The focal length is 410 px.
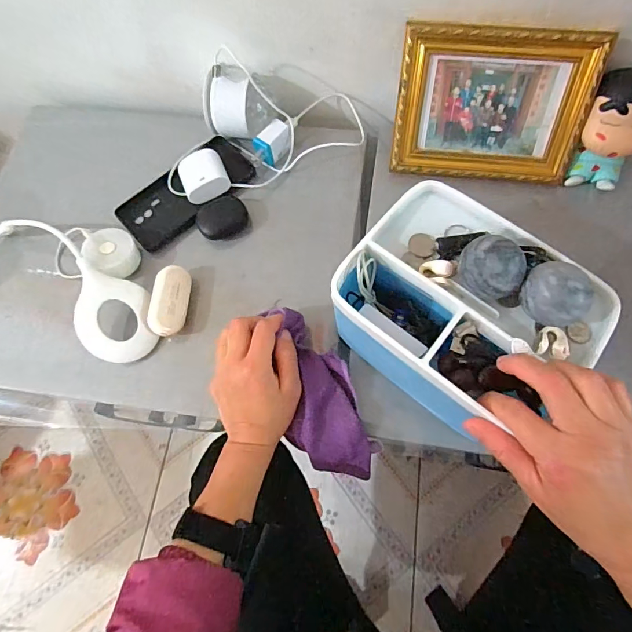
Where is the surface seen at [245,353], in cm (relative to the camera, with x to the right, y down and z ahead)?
(-6.5, 3.4, 39.4)

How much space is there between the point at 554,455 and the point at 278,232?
0.364m

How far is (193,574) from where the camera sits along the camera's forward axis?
313 millimetres

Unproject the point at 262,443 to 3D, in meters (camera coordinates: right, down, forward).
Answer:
(-0.048, 0.115, 0.390)

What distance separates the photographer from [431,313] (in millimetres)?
358

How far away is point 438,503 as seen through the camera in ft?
2.588

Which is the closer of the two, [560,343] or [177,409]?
[560,343]

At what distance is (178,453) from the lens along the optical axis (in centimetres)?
86.5

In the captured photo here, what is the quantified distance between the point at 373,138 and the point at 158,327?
356 mm

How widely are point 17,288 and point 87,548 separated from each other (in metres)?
0.563

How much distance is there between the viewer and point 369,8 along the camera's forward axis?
0.407 meters

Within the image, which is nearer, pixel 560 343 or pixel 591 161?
pixel 560 343

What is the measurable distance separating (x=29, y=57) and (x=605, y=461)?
0.750 m

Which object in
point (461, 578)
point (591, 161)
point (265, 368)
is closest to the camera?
point (265, 368)

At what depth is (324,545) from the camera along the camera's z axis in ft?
1.837

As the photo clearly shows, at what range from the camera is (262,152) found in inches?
20.02

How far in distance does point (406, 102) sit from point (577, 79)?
17.8cm

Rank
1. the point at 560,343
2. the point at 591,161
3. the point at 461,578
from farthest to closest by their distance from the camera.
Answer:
the point at 461,578 > the point at 591,161 > the point at 560,343

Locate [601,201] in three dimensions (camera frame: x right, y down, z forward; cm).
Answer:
(34.9, -13.9, 47.9)

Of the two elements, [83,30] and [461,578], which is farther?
[461,578]

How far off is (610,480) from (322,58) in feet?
1.622

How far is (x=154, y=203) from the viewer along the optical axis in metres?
0.521

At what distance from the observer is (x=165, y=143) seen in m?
0.567
